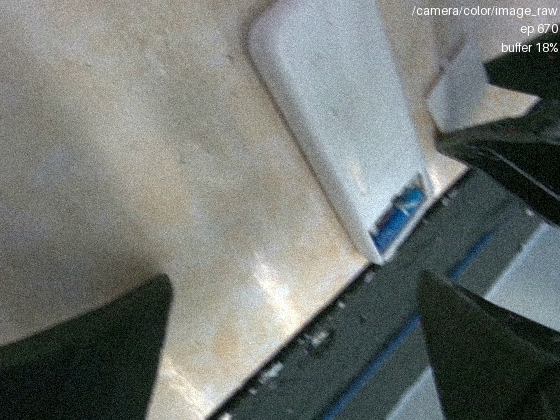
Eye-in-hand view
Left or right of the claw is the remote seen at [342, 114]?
right
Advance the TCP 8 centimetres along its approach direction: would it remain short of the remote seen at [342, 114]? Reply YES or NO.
NO
